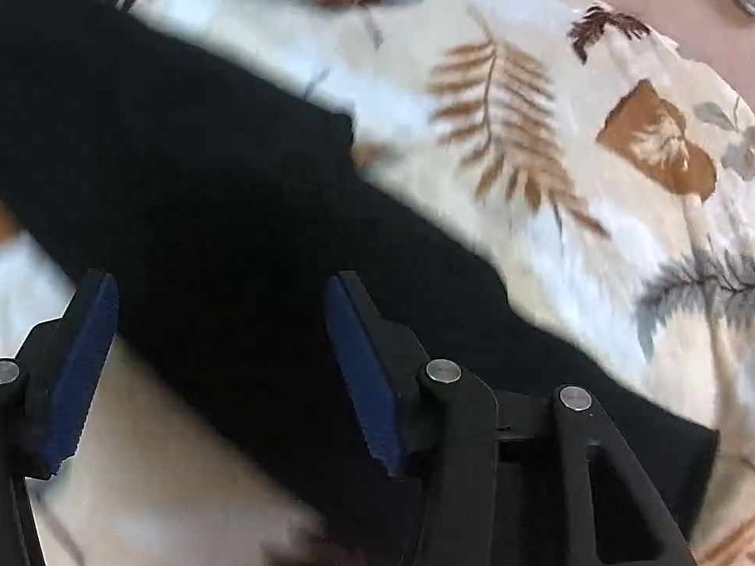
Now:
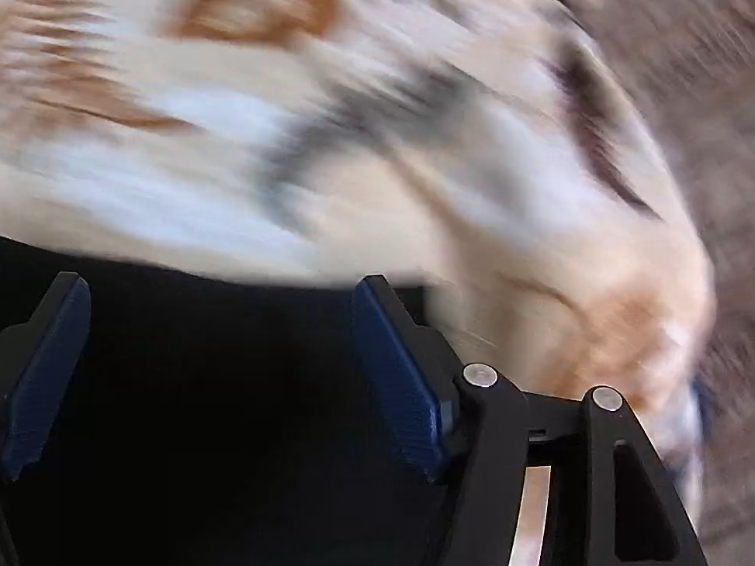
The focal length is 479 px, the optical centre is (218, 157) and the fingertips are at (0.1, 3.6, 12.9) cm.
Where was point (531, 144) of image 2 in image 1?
out of view
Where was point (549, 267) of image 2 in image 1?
out of view
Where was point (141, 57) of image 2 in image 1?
[578, 151]
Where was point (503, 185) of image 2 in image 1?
out of view
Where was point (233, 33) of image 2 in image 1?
[641, 161]
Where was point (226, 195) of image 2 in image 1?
[616, 303]
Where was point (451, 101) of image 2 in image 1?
out of view
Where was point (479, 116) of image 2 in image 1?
out of view
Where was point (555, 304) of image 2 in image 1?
out of view
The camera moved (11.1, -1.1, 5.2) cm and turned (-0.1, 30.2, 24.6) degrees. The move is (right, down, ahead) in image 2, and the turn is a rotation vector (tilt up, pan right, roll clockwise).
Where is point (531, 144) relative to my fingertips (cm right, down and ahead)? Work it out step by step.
Match in image 1: out of view, so can't triangulate
Depth by eye ≈ 21.1 cm
Right of the camera ≈ 16.3 cm
Down from the camera ≈ -0.7 cm
From the fingertips = (right, down, depth) − fingertips = (16.3, -0.7, 21.1) − (0.1, 3.6, 12.9) = (16.2, -4.3, 8.2) cm
Between the fingers? no
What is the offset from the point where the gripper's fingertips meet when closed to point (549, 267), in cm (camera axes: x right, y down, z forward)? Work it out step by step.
Match in image 1: out of view, so can't triangulate
Depth by eye ≈ 16.5 cm
Right of the camera ≈ 14.2 cm
Down from the camera ≈ 4.7 cm
From the fingertips = (right, down, depth) − fingertips = (14.2, 4.7, 16.5) − (0.1, 3.6, 12.9) = (14.1, 1.1, 3.6) cm
Between the fingers? no
